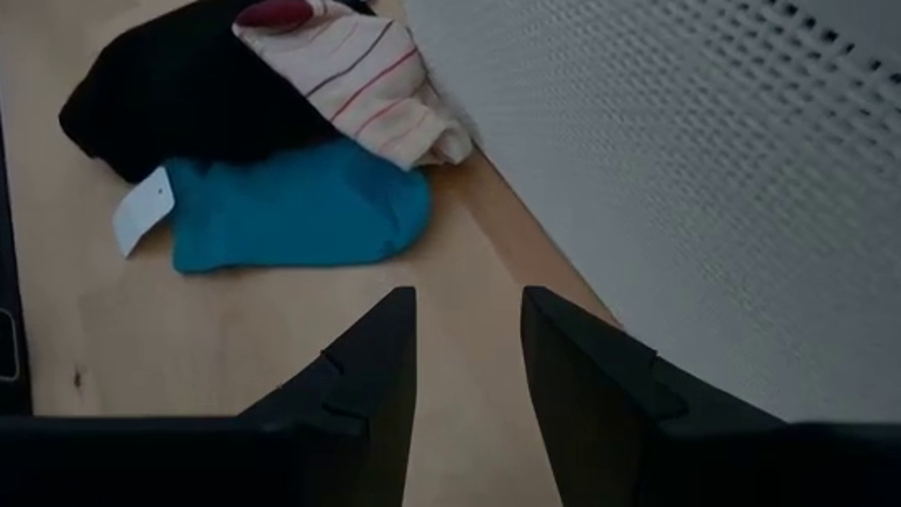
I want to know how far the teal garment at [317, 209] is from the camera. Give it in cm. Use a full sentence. The camera is separated from the teal garment at [317, 209] by 30.6 cm.
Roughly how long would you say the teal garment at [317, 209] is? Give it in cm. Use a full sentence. At its longest, the teal garment at [317, 209] measures roughly 15.4 cm.
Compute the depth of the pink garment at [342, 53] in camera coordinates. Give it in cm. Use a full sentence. The photo places the pink garment at [342, 53] at a depth of 31.7 cm.
